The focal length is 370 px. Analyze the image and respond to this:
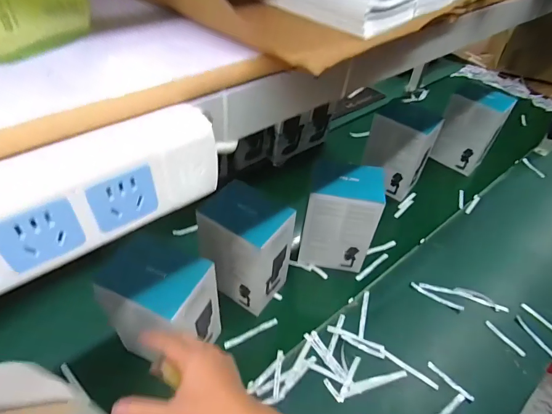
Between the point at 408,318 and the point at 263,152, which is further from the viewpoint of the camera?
the point at 263,152

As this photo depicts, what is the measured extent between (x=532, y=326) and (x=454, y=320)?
0.514 feet

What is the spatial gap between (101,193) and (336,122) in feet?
3.98

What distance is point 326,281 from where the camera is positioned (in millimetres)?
850

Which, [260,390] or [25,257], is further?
[260,390]

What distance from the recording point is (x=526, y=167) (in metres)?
1.23

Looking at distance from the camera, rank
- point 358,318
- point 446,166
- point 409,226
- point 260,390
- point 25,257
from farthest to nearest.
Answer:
point 446,166
point 409,226
point 358,318
point 260,390
point 25,257

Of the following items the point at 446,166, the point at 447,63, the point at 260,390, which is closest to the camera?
the point at 260,390

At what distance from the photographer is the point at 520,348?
740 millimetres

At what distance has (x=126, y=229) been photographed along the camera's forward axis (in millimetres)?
208

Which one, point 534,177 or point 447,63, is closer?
point 534,177

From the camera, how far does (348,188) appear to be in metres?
0.75

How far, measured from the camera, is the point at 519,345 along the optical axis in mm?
745

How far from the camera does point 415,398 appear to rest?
679 millimetres

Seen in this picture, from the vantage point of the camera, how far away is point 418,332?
802 millimetres

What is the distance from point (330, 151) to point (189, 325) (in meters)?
0.82

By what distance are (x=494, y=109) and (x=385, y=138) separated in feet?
1.14

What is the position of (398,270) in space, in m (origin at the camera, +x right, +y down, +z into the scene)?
(0.310, 0.161, 0.921)

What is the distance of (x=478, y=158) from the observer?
113.0cm

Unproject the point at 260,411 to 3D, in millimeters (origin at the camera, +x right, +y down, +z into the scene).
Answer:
(-15, 205, 366)

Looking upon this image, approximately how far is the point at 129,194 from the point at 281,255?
0.55 m

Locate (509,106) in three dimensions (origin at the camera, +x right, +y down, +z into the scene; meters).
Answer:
(0.648, -0.278, 1.013)

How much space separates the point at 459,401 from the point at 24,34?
79.4 cm
